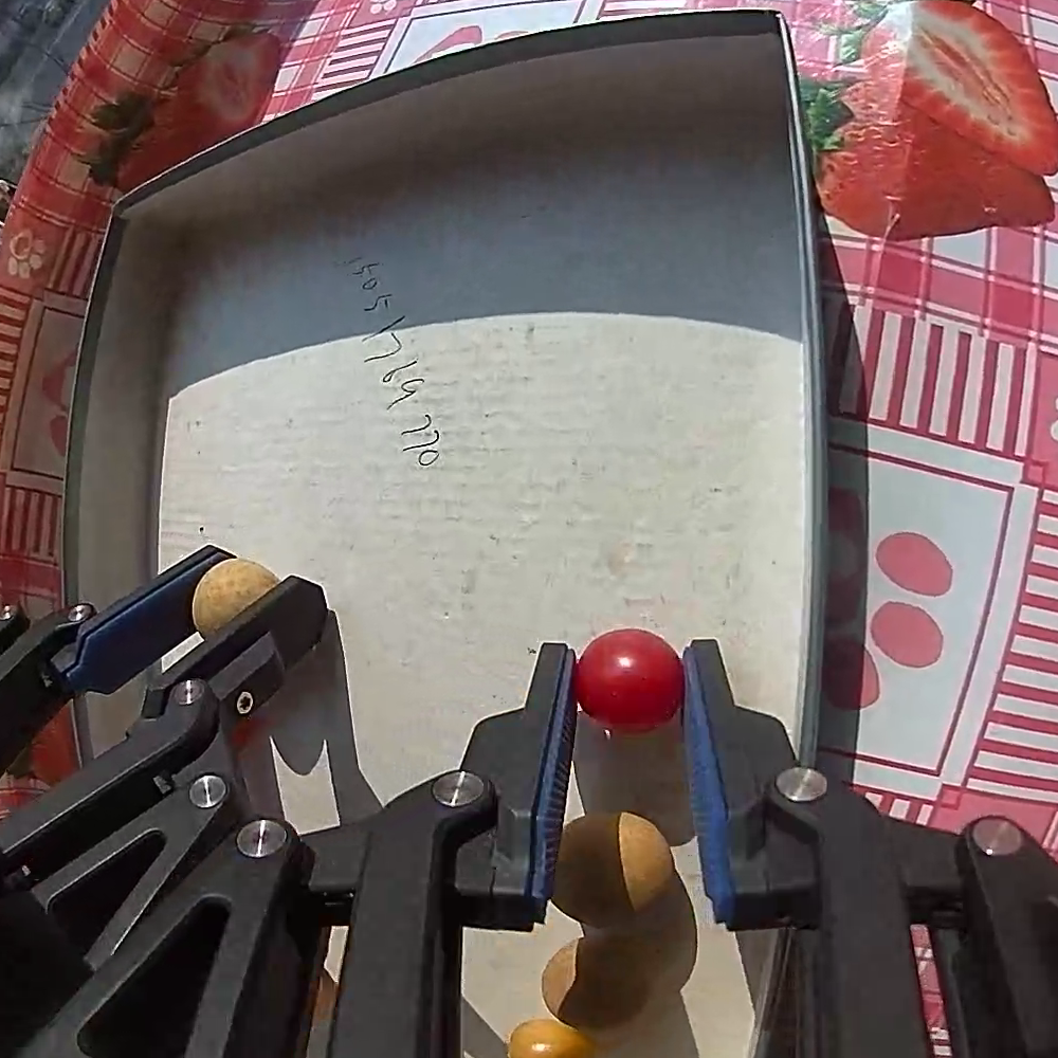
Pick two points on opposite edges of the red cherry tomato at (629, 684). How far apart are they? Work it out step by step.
Actual size ≈ 1.9 cm
Edges: (629, 627), (629, 732)
Apparent size = 732 - 627 = 105 px
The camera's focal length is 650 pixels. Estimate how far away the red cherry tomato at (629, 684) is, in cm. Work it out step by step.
Distance from the camera = focal length · actual size / apparent size = 650 · 1.9 / 105 = 11.8 cm
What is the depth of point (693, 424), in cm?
13.0
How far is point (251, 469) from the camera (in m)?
0.161
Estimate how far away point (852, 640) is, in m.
0.124
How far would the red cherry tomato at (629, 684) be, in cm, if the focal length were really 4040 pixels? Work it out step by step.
Distance from the camera = focal length · actual size / apparent size = 4040 · 1.9 / 105 = 73.1 cm
